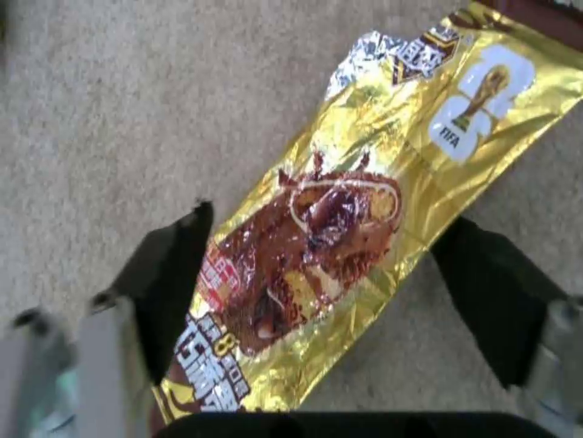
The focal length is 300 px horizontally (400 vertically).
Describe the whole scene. A shiny gold wrapper with a picture of a chocolate-coated treat, Chinese characters and a FIFA trophy logo lies diagonally on a plain greyish-brown surface. Blurry black gripper fingers with grey parts are on either side of it. Part of something dark brown shows at the top right corner.
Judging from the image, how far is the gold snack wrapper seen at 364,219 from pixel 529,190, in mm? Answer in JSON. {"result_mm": 64}
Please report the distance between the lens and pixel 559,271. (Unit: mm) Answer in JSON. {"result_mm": 109}
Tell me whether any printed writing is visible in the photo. Yes, there is.
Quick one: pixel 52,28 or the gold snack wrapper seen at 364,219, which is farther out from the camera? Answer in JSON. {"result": "pixel 52,28"}
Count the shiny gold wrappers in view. One.
